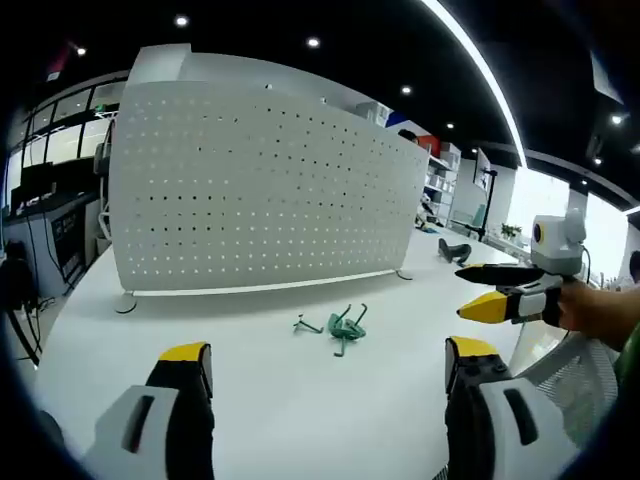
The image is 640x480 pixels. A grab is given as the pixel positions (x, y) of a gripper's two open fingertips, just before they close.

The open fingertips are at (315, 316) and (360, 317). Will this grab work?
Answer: No

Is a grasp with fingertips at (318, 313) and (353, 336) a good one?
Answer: No

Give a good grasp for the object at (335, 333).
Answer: [[324, 317], [361, 340]]

